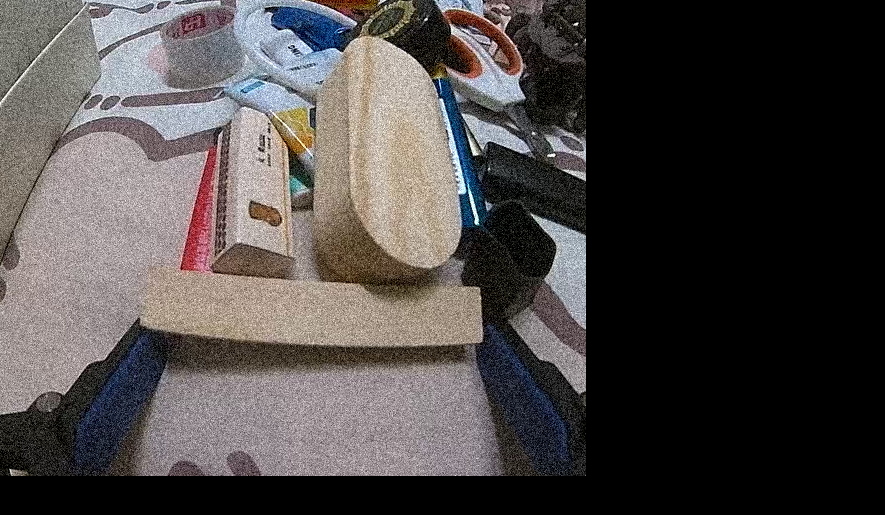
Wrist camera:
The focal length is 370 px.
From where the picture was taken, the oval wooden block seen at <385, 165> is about 97 mm away.
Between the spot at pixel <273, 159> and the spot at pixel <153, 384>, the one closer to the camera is the spot at pixel <153, 384>.
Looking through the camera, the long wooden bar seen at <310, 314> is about 96 mm away.
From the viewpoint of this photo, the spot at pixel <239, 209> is 101 mm away.
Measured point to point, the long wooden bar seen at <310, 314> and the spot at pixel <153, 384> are 50 mm apart.
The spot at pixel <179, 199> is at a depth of 136 mm.
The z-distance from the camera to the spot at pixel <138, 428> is 90 mm.
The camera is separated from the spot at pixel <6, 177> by 121 mm.
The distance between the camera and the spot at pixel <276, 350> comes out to 103 mm.
